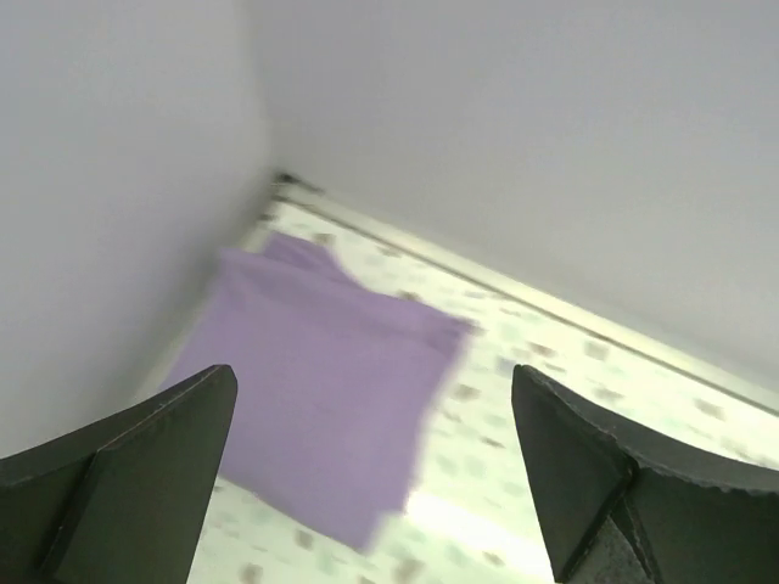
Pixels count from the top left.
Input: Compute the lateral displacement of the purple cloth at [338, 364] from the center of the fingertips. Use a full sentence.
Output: To be in line with the purple cloth at [338, 364], the fingertips should slide 0.048 m left.
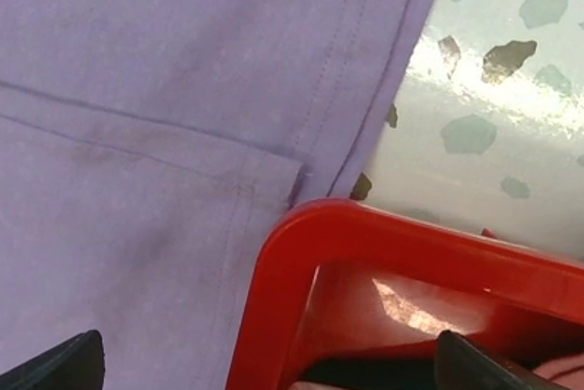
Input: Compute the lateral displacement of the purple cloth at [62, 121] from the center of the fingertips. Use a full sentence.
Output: To be in line with the purple cloth at [62, 121], the fingertips should slide 0.079 m left.
